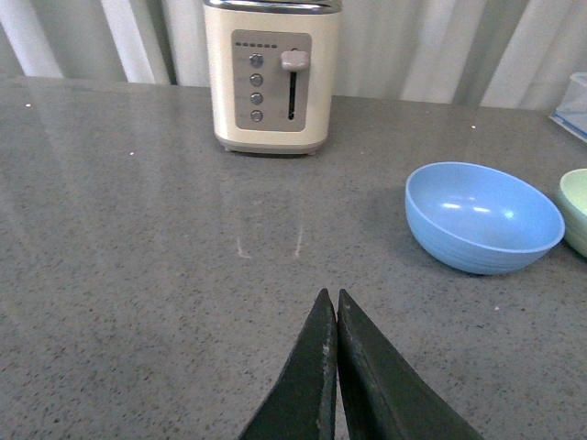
camera-nearest of the spot at 374,48 and the spot at 300,81:
The spot at 300,81
the spot at 170,355 vs the spot at 15,101 farther:
The spot at 15,101
the spot at 164,35 depth:
26.0 inches
depth of the spot at 224,249:
14.1 inches
camera depth of the spot at 511,195:
14.8 inches
